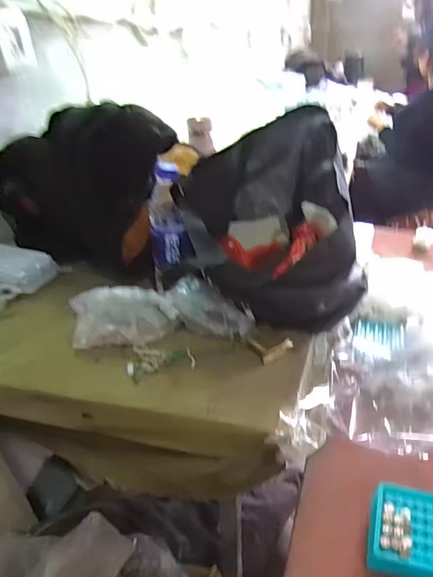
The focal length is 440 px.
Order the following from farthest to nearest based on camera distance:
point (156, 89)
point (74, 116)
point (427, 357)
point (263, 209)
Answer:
point (156, 89), point (263, 209), point (74, 116), point (427, 357)

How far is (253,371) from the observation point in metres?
0.639

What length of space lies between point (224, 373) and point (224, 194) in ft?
1.270

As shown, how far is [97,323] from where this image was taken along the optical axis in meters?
0.747

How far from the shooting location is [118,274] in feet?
3.209

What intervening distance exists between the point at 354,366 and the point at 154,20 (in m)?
1.383

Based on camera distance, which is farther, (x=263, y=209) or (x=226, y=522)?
(x=263, y=209)

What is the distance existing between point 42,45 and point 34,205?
1.263ft

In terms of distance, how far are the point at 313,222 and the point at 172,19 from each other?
1247 mm

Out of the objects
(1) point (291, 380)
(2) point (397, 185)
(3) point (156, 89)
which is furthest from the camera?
(2) point (397, 185)

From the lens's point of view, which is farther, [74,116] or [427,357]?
[74,116]

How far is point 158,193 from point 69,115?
267 millimetres

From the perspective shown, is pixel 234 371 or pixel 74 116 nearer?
pixel 234 371

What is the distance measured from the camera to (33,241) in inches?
39.24

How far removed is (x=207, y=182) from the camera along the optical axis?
2.798 ft

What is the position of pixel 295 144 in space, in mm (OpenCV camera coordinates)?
(168, -277, 938)

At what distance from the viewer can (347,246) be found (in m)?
0.645

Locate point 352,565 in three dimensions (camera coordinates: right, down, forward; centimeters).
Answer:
(14.2, 29.3, 39.7)

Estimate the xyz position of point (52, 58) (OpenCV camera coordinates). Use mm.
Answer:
(-343, -485, 1170)

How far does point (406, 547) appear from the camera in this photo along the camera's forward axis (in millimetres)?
378

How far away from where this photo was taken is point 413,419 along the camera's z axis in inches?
22.66

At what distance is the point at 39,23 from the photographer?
110.9cm

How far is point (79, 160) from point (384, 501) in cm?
80.7
